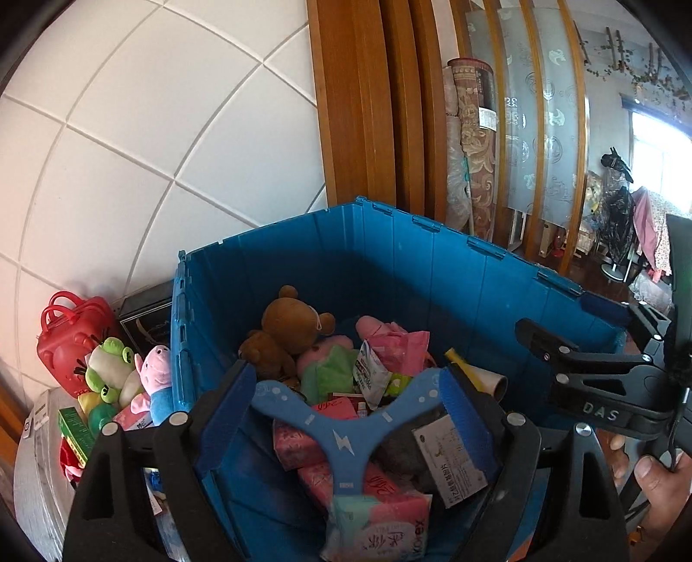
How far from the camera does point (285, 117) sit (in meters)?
0.628

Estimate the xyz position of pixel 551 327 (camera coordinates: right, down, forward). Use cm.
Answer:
(25.3, 4.2, 25.1)

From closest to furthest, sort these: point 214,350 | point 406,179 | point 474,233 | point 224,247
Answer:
point 214,350 → point 224,247 → point 406,179 → point 474,233

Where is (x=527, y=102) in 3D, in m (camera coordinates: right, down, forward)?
(0.850, -0.883, 0.770)

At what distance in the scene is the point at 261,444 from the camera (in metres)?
0.252

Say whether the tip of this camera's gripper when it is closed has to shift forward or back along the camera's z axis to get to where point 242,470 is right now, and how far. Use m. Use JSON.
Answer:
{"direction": "forward", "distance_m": 0.033}

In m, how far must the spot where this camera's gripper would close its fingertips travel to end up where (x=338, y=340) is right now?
0.399

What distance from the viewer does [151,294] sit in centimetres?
55.2

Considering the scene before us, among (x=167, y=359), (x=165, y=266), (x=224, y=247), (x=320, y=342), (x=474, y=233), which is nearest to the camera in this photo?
(x=167, y=359)

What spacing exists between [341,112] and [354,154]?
5.20 inches

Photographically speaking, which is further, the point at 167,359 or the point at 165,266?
the point at 165,266

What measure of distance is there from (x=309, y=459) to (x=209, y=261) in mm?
379

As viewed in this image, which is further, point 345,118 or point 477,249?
point 345,118

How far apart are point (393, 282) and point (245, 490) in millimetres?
443

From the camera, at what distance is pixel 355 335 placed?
0.586m

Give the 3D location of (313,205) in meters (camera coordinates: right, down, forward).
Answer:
(-0.098, -0.276, 0.807)

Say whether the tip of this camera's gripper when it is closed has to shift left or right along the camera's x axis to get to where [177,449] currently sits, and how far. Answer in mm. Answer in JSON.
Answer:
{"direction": "left", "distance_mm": 49}

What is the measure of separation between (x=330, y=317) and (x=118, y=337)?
53.0cm

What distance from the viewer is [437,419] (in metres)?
0.277

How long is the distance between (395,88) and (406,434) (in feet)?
2.878

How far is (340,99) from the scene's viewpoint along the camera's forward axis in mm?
585

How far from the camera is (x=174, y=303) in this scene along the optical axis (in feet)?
0.907

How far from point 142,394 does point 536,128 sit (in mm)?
1635

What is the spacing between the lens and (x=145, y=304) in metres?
0.511

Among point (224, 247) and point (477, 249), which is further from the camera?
point (224, 247)

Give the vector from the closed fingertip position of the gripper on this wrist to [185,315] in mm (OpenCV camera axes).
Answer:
(-171, -10, 118)

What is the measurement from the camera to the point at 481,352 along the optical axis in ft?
1.203
